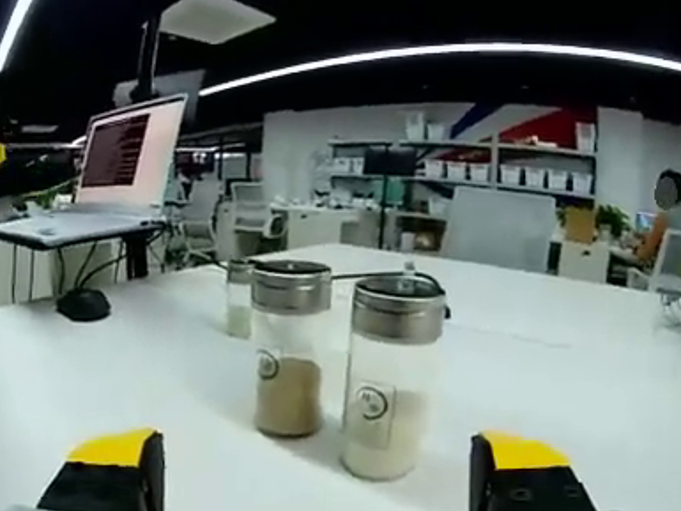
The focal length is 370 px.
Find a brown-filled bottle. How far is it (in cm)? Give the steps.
Pixel: (289, 349)
Edges: (255, 348), (319, 348)
Apparent size = 319 - 255 = 64 px
Actual size ≈ 4.3 cm
Depth = focal length · actual size / apparent size = 370 · 4.3 / 64 = 24.9 cm
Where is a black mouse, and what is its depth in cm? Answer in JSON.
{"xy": [84, 305], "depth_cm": 44.3}
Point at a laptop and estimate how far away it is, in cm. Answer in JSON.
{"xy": [112, 174], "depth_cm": 68.9}
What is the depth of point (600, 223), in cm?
234.3
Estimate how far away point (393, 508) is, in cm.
18.5
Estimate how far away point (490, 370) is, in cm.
36.9
